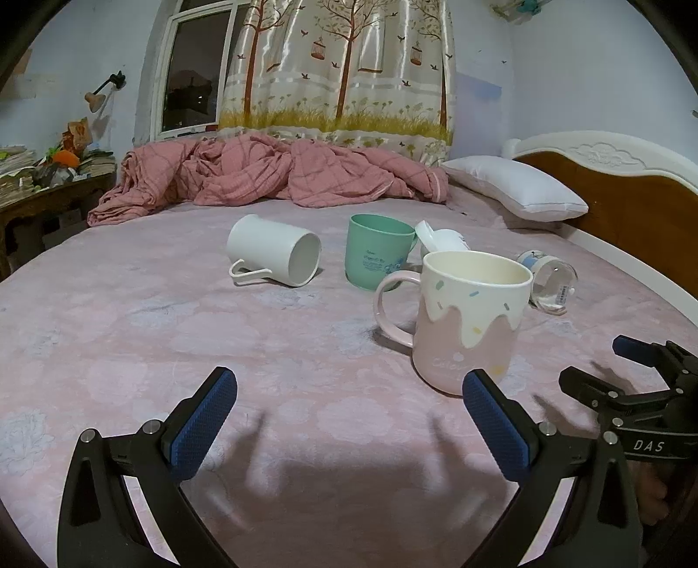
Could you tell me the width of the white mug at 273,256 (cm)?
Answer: 7.8 centimetres
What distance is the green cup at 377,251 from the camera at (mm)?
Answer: 328 millimetres
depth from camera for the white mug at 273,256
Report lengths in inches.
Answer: 12.3 inches
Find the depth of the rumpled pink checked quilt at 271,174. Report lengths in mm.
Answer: 904 millimetres
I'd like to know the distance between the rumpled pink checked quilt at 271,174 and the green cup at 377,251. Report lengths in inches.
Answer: 30.1 inches
